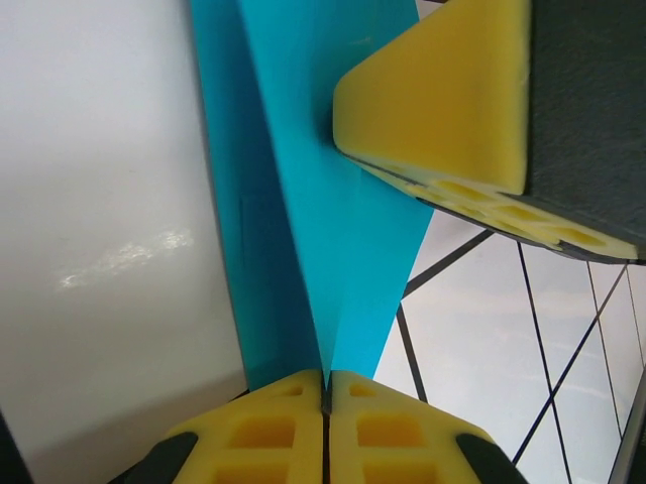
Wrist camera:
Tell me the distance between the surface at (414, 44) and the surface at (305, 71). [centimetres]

roughly 3.3 centimetres

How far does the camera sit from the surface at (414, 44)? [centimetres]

Depth: 6.8 centimetres.

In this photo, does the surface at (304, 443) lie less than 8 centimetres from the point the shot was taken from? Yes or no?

Yes

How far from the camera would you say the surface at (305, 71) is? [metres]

Roughly 0.093 metres from the viewpoint.

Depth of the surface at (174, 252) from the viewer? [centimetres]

Close to 8.3 centimetres.

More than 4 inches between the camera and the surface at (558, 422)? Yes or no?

Yes

